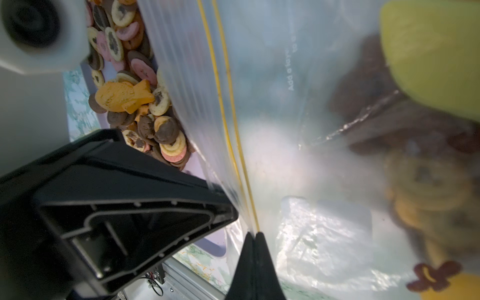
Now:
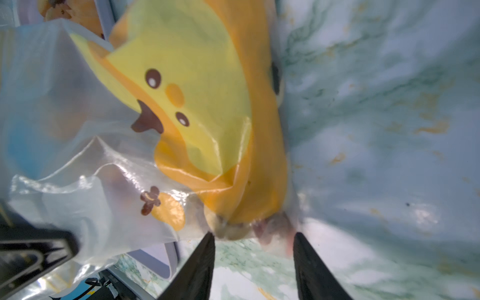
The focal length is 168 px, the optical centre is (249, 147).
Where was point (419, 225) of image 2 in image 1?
out of view
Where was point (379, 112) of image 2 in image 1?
out of view
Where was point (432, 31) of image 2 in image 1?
out of view
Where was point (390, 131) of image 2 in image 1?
out of view
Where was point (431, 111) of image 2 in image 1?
out of view
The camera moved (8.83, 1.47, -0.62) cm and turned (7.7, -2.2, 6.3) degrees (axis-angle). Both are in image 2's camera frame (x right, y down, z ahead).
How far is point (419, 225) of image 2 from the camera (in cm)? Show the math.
Match in image 1: out of view, so can't triangulate
Depth ≈ 8.0 cm
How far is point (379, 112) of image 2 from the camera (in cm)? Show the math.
Match in image 1: out of view, so can't triangulate
Depth ≈ 7.8 cm
